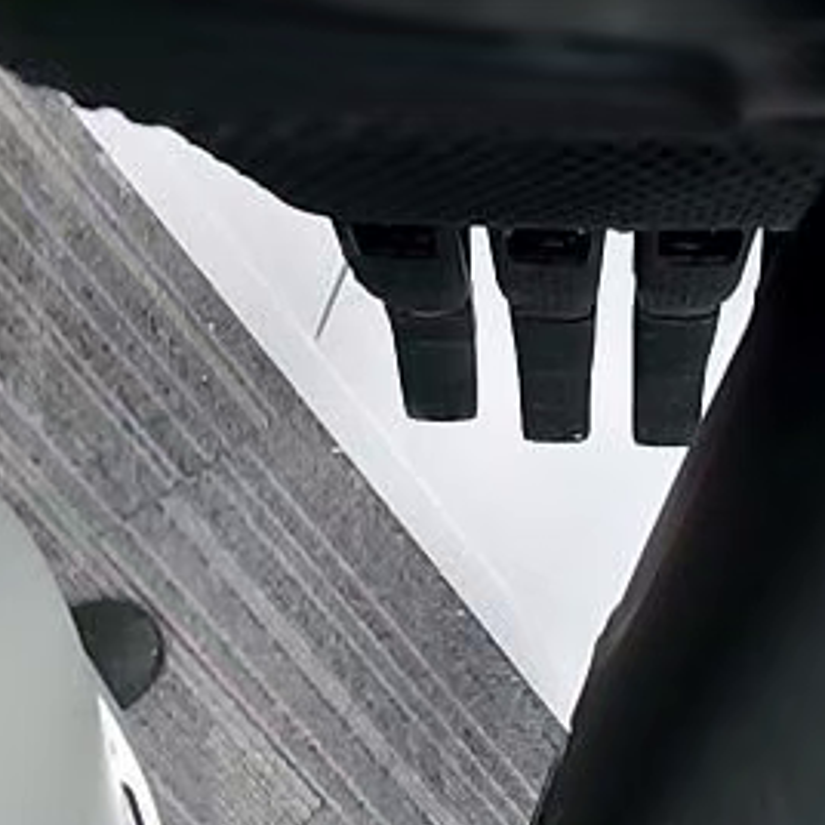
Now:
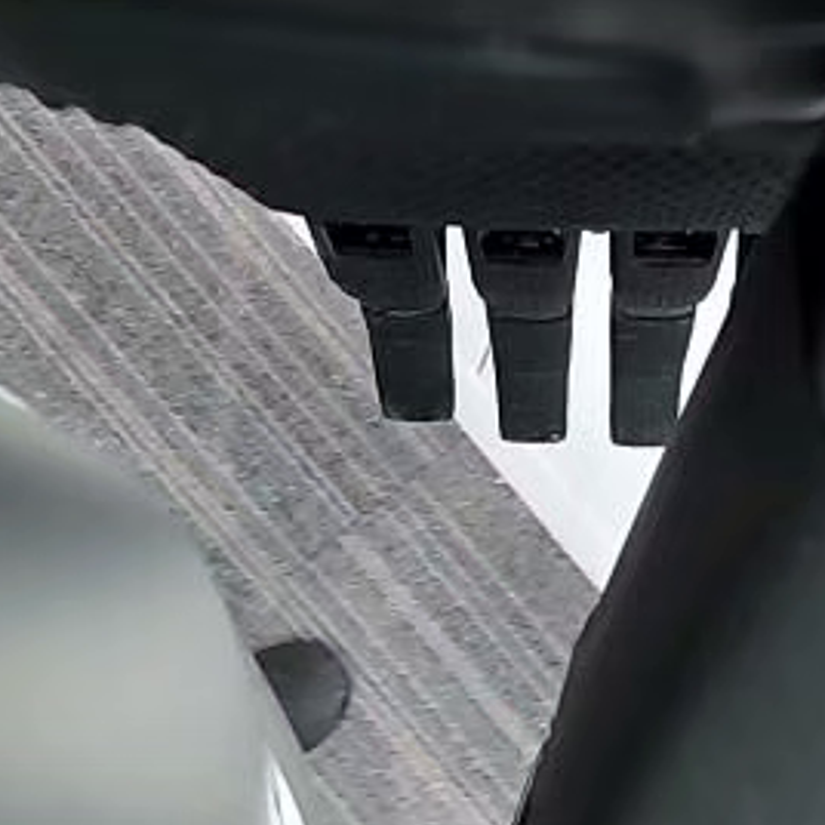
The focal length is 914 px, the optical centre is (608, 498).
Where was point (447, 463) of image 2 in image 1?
[280, 428]
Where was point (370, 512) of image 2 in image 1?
[196, 474]
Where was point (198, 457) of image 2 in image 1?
[4, 405]
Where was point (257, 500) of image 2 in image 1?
[69, 455]
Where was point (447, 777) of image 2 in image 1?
[270, 747]
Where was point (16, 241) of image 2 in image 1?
out of view
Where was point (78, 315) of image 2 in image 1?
out of view
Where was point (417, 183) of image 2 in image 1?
on the gripper
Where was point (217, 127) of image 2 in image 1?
on the gripper
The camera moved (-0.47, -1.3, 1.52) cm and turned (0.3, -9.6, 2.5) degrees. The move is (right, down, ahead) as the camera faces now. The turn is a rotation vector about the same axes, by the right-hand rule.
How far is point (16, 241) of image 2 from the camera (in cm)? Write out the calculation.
Same point in image 1: out of view, so can't triangulate
Estimated depth ≈ 59.3 cm
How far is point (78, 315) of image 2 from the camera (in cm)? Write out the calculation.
Same point in image 1: out of view, so can't triangulate
Estimated depth ≈ 59.4 cm
